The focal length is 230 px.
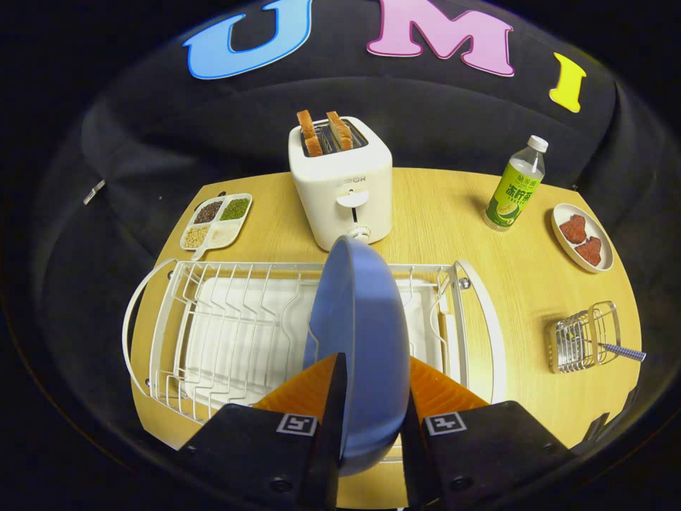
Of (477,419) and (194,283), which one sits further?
(194,283)

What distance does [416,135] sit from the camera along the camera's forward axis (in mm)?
452

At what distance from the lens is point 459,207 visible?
39.4cm

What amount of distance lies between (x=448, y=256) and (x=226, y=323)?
35.7cm

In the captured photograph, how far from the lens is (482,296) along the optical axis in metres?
0.168

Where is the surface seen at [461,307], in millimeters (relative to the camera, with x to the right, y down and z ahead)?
(121, 60, 207)

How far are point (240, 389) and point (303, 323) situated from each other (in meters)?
0.144

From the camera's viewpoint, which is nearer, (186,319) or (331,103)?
(186,319)

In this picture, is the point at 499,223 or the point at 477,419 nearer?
the point at 477,419

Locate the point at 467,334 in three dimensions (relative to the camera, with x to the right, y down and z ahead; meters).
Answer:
(0.164, 0.119, 0.255)

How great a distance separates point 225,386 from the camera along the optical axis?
0.799 ft

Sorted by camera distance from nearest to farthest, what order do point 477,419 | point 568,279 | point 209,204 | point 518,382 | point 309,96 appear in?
point 477,419 < point 518,382 < point 568,279 < point 309,96 < point 209,204

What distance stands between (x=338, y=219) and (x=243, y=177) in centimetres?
43.9

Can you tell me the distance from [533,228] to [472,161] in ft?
0.892

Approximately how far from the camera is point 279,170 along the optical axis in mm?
559

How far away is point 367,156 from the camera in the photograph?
24.1 centimetres

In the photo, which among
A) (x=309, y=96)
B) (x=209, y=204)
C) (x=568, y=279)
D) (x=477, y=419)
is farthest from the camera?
(x=209, y=204)

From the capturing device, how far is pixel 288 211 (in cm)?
42.7

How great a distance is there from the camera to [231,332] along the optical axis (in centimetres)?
29.1

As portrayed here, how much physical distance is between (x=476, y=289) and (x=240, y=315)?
300 millimetres

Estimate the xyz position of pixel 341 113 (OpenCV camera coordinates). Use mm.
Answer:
(-11, -353, 415)

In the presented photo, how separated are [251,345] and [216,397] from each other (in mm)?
116

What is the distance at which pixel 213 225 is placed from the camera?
407 millimetres
